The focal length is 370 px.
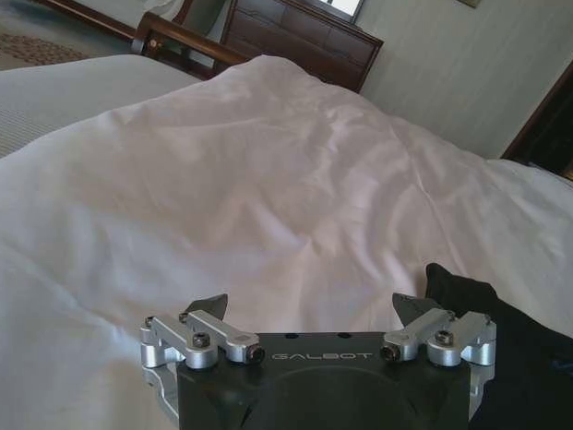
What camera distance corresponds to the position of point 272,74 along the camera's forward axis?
3.619 ft

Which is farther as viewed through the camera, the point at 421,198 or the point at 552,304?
the point at 421,198

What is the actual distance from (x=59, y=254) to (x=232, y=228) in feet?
0.495

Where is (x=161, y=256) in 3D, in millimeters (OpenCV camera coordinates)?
(-88, 29, 256)

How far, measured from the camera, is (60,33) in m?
2.628

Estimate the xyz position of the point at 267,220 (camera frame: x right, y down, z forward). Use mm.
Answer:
(-20, 5, 377)

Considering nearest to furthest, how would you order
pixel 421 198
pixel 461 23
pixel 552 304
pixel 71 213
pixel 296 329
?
pixel 71 213, pixel 296 329, pixel 552 304, pixel 421 198, pixel 461 23

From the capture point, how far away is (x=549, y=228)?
0.821 m

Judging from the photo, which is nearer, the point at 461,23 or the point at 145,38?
the point at 145,38

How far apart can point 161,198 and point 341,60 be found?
277.8cm

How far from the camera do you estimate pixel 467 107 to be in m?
3.281

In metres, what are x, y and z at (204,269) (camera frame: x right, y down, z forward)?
(-0.062, 0.042, 0.275)

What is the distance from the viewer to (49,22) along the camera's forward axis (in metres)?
2.751

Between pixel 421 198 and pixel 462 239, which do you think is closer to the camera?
pixel 462 239

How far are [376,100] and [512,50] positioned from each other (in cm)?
117.0

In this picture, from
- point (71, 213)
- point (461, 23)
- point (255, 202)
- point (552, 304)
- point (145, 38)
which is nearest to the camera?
point (71, 213)

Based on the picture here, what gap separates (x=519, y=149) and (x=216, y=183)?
3651 millimetres

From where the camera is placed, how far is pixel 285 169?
1.700 feet

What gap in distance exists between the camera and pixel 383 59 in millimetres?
3180

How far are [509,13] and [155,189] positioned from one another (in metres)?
3.639

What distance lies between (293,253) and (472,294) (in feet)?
0.655

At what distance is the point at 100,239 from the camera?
229 mm

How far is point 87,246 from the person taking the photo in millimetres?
220
